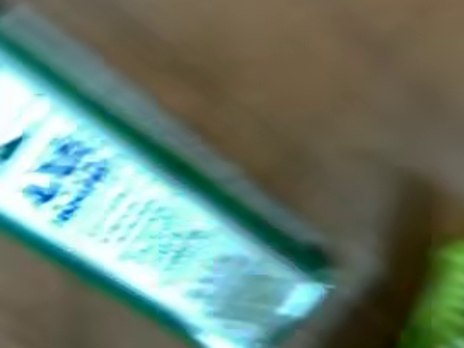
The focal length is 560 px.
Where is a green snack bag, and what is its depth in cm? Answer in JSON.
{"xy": [4, 116], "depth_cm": 10.3}
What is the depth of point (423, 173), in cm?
15.2
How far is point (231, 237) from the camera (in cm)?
11.7
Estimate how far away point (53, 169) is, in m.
0.11
